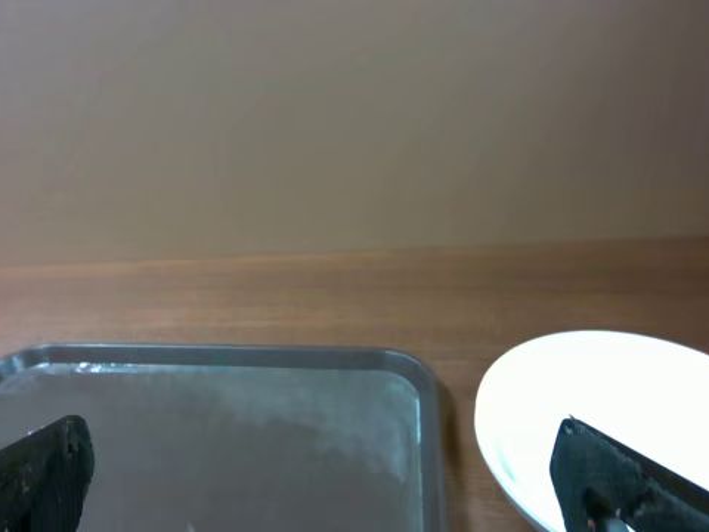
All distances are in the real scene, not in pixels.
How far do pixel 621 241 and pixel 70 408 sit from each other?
0.617 metres

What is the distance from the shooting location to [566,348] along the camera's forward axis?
0.364m

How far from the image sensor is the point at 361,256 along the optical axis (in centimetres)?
61.5

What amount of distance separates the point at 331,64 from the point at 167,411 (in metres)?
0.399

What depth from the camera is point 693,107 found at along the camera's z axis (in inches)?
21.15

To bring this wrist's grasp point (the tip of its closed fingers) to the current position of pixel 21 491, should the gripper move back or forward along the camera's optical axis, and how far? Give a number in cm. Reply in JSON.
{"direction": "back", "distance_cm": 2.5}

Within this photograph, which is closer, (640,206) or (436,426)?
(436,426)

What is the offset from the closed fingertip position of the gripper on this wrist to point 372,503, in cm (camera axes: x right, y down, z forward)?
(1.7, 10.8, 19.5)

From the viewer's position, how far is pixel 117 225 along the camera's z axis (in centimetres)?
64.4

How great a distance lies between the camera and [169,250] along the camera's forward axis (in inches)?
25.86

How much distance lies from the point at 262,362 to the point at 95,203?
38.8 cm

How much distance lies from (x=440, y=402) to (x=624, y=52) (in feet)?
1.378

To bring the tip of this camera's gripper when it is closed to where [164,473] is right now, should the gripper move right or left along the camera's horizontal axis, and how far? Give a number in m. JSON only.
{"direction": "left", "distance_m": 0.122}

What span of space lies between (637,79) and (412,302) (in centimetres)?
33.9

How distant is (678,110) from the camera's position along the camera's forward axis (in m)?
0.539

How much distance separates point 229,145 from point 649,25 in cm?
47.1

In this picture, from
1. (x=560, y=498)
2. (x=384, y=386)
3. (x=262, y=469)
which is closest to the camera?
(x=560, y=498)

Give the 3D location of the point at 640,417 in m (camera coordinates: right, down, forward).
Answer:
(0.186, 0.099, 0.325)

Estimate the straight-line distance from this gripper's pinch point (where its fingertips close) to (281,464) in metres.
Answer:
0.248

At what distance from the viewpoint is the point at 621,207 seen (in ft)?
1.936

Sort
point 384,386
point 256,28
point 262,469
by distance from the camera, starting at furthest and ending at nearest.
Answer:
point 256,28 > point 384,386 > point 262,469

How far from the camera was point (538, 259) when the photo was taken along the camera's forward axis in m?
0.570

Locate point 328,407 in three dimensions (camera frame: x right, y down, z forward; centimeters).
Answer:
(-2.0, 10.8, 36.6)

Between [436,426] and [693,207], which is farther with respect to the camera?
[693,207]

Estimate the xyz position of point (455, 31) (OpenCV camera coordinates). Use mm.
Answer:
(107, -249, 515)

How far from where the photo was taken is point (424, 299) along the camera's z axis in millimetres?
507

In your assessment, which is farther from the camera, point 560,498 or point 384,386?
point 384,386
